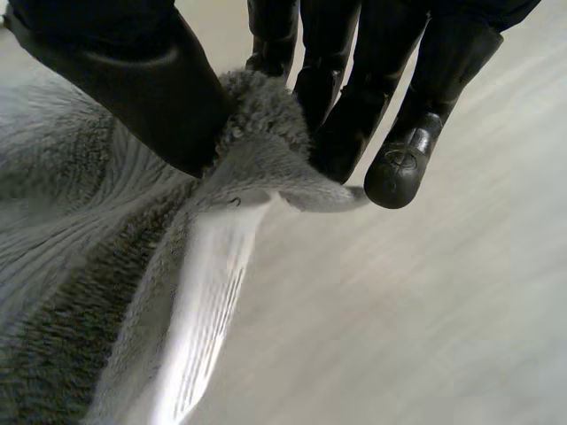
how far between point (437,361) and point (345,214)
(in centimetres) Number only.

24.5

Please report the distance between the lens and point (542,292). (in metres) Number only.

0.501

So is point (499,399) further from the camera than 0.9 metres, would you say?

no

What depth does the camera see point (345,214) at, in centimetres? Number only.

55.7

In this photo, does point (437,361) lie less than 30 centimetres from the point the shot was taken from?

no

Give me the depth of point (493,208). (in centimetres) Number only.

54.8

